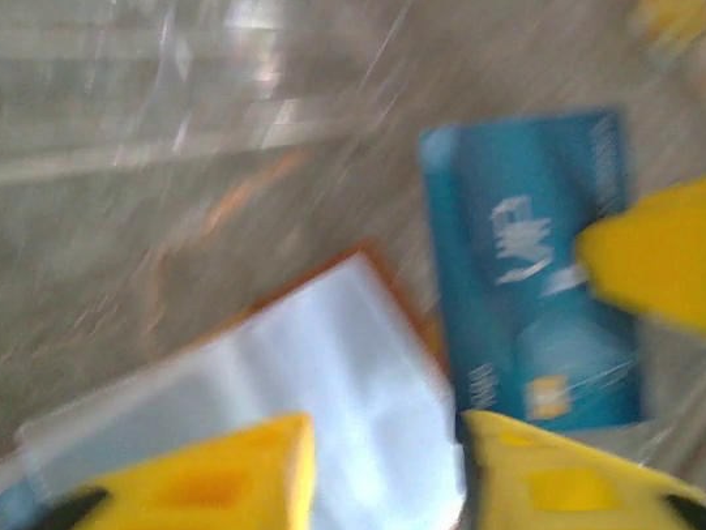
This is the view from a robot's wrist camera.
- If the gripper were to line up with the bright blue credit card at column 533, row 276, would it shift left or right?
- Right.
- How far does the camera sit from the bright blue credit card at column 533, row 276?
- 138 millimetres.
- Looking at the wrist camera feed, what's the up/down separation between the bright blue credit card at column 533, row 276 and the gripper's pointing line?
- Up: 6 millimetres.
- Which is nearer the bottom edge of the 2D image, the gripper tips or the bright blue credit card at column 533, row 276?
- The gripper tips.
